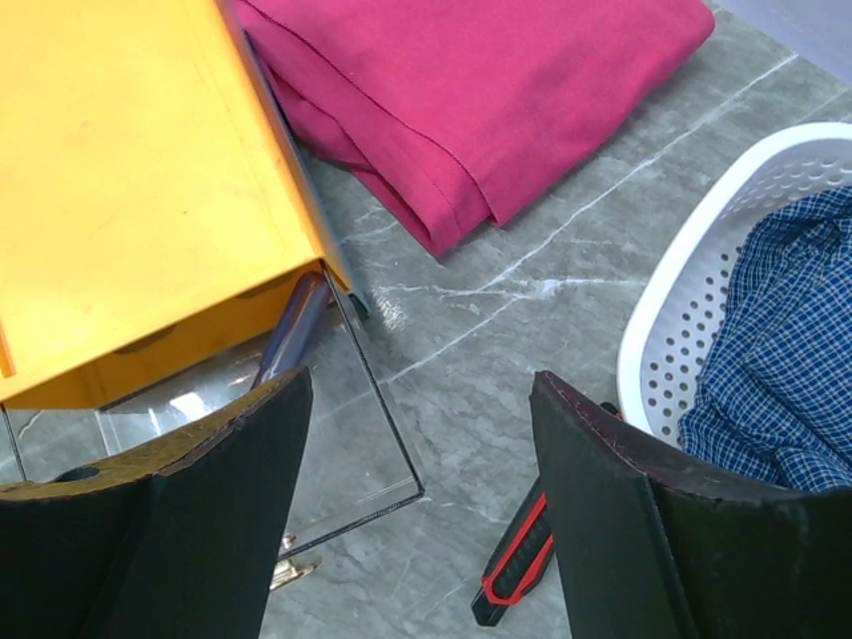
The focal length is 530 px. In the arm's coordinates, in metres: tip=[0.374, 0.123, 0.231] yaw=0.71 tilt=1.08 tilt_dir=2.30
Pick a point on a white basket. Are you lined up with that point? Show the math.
White basket: pixel (803, 160)
Where the gripper would land if lowered straight down: (440, 408)
Gap right in the image ~ 0.223 m
Gap up in the image ~ 0.146 m
Image right, in the arm's axes = (cos(yaw), sin(yaw)) = (cos(0.71), sin(0.71)) = (0.758, 0.652)
Image up, in the arm's axes = (-sin(yaw), cos(yaw)) = (-0.652, 0.758)
Move = gap right * image right + gap up * image up = 0.223 * (0.758, 0.652) + 0.146 * (-0.652, 0.758) = (0.074, 0.256) m
Goal = tip + move = (0.374, 0.123) + (0.074, 0.256) = (0.448, 0.379) m
Distance to move = sqrt(0.074**2 + 0.256**2) = 0.266 m
Lined up (within 0.02 m)? 0.266 >= 0.02, so no
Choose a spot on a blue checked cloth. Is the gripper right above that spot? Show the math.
Blue checked cloth: pixel (770, 418)
Where the gripper would land if lowered straight down: (440, 408)
Gap right in the image ~ 0.207 m
Gap up in the image ~ -0.006 m
Image right, in the arm's axes = (cos(yaw), sin(yaw)) = (cos(0.71), sin(0.71)) = (0.758, 0.652)
Image up, in the arm's axes = (-sin(yaw), cos(yaw)) = (-0.652, 0.758)
Move = gap right * image right + gap up * image up = 0.207 * (0.758, 0.652) + (-0.006) * (-0.652, 0.758) = (0.161, 0.130) m
Goal = tip + move = (0.374, 0.123) + (0.161, 0.130) = (0.535, 0.253) m
Distance to move = sqrt(0.161**2 + 0.130**2) = 0.207 m
Lined up (within 0.02 m)? 0.207 >= 0.02, so no
